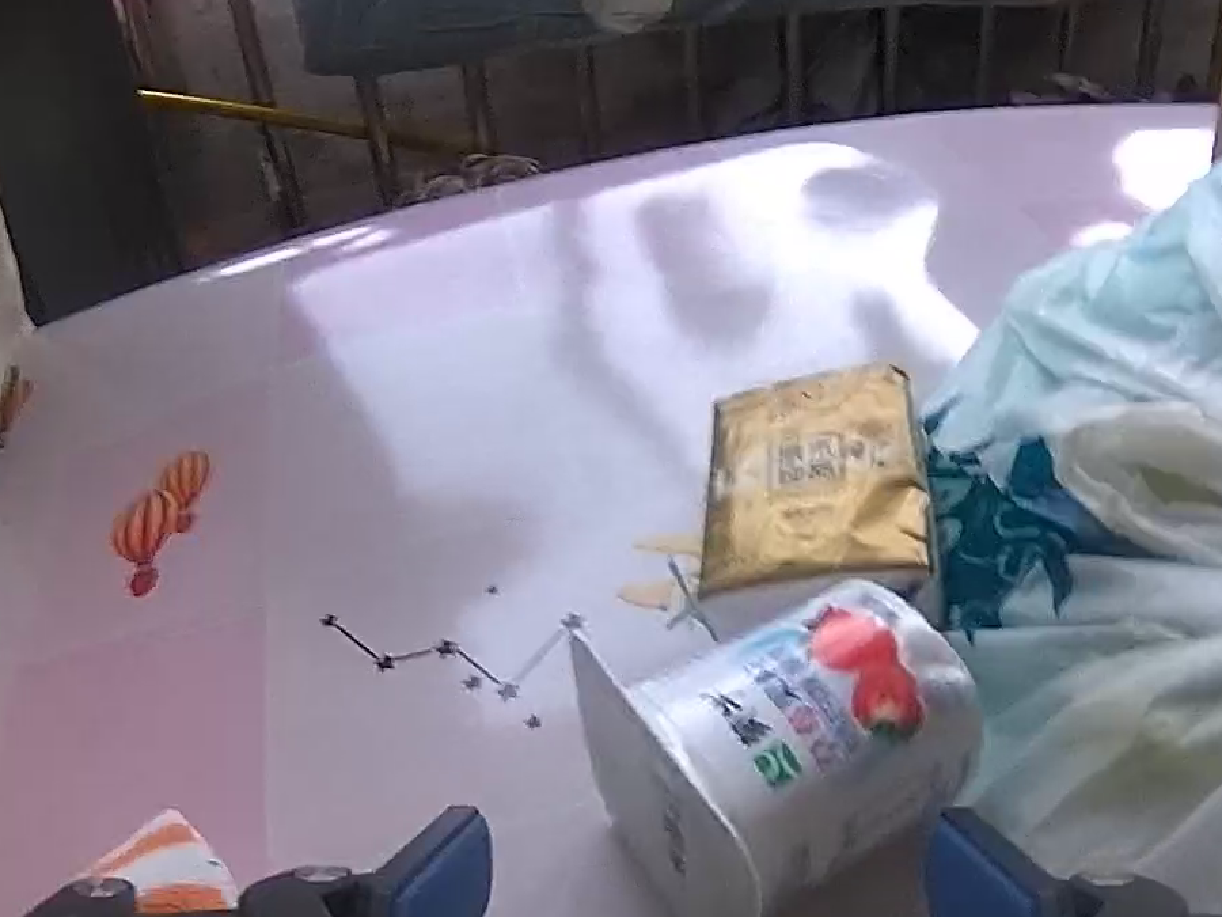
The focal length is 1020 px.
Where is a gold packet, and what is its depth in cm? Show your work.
Pixel: (816, 485)
Edge pixels: (707, 485), (924, 473)
Size in the image = sqrt((924 - 707)**2 + (485 - 473)**2) = 217 px
True size ~ 5.1 cm
Depth = focal length * true size / size in the image = 1020 * 5.1 / 217 = 24.0 cm
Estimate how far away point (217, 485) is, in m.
0.301
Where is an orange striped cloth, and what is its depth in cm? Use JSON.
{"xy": [170, 864], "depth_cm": 16.4}
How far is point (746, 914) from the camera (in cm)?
16.0
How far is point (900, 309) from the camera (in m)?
0.332
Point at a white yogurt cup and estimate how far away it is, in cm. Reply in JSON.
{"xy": [782, 738], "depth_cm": 16.5}
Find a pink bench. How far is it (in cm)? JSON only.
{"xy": [455, 300], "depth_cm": 35.7}
